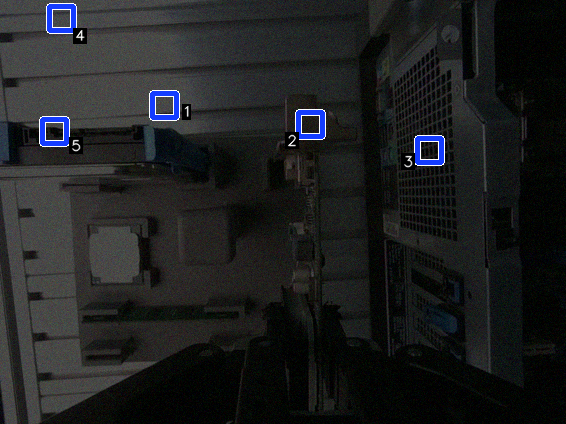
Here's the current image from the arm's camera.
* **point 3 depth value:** 0.21 metres.
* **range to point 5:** 0.17 metres.
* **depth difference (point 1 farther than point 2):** 0.20 metres.
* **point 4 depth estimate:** 0.32 metres.
